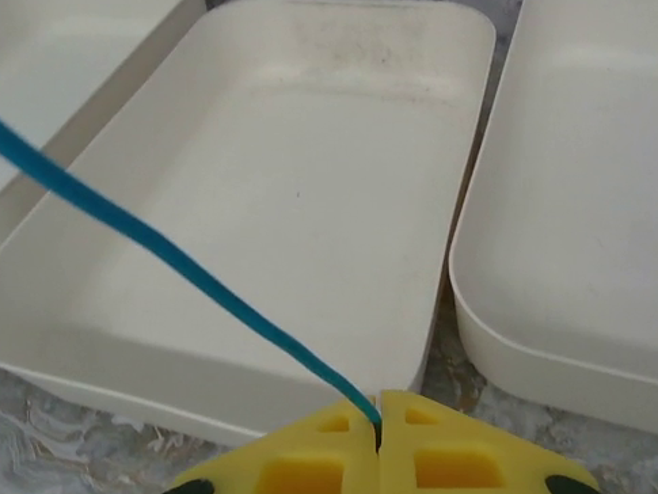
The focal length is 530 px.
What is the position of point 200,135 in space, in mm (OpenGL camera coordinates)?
(-111, 98, -466)

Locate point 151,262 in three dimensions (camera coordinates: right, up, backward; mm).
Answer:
(-127, -11, -394)

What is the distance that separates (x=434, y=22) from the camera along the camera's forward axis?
43.0cm

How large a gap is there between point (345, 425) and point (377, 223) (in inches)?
12.02

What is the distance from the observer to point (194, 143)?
46.0cm

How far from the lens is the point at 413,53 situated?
45.9 centimetres

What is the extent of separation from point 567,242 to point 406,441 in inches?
12.28

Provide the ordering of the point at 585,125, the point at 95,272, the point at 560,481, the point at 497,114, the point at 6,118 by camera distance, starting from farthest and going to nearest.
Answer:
the point at 6,118 > the point at 585,125 > the point at 95,272 > the point at 497,114 > the point at 560,481

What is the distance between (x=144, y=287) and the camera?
1.255ft

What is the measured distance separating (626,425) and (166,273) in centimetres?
30.3

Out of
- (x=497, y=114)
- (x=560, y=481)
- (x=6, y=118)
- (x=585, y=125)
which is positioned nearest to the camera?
(x=560, y=481)

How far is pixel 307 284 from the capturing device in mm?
361

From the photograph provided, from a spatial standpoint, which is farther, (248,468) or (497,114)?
(497,114)

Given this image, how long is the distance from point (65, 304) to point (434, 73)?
13.54 inches

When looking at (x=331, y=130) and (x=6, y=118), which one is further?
(x=6, y=118)

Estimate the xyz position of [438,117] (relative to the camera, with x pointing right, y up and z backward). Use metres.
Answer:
(0.094, 0.111, -0.443)

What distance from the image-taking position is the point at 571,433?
0.278 metres

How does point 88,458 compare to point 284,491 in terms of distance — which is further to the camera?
point 88,458

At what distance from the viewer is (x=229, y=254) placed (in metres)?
0.388

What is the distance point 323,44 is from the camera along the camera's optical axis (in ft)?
1.587

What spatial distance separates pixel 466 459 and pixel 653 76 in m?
0.478

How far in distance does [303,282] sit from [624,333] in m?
0.203

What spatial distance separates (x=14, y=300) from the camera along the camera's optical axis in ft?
1.075
